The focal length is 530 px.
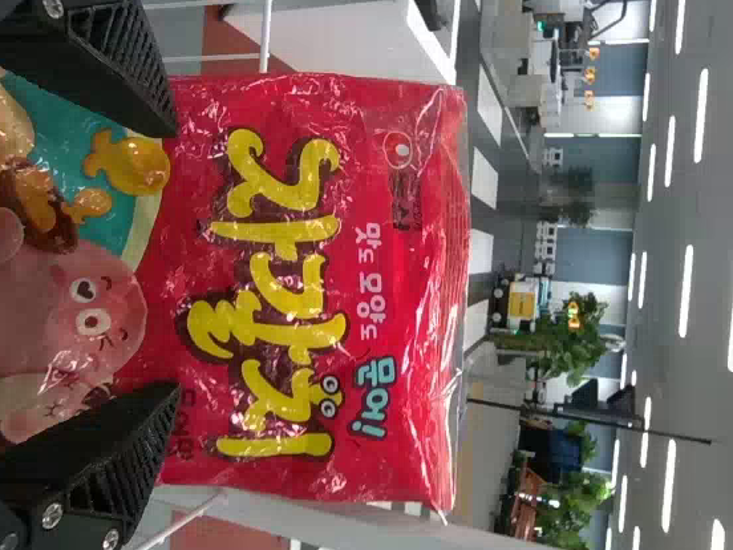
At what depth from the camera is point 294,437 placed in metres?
0.195

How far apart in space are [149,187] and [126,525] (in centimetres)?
11.3

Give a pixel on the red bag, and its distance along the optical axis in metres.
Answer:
[312,274], 0.190 metres

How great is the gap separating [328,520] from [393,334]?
8.3 cm

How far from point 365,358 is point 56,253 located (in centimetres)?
11.0

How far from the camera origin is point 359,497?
204 millimetres

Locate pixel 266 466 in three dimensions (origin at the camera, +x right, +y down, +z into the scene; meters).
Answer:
(-0.037, 0.072, 0.199)

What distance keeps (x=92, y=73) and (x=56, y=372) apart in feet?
0.335

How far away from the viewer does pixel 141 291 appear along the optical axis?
179 millimetres

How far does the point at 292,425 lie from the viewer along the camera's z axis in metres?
0.194

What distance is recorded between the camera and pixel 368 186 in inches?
7.99

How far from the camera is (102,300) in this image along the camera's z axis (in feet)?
0.576

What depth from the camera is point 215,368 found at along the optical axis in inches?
7.32

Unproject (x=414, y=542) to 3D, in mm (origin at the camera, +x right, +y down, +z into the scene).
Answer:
(19, 107, 210)

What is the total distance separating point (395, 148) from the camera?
20.9 centimetres
